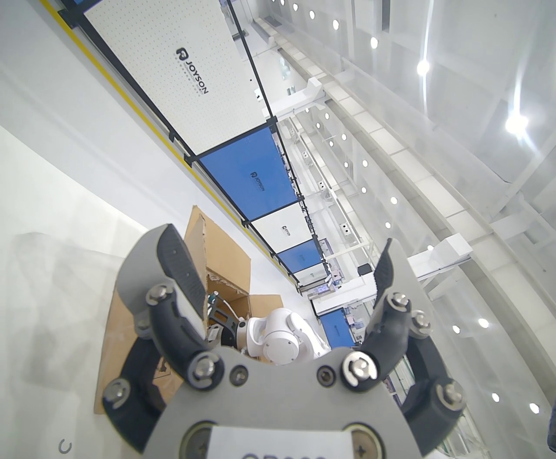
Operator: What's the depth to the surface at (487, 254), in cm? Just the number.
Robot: 449
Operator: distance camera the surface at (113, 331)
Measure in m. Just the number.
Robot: 0.34
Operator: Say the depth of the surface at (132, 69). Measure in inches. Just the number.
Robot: 68
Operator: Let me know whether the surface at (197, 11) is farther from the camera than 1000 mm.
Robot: yes
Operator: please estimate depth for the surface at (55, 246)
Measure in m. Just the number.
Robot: 0.33
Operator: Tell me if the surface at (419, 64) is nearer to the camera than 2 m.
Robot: no
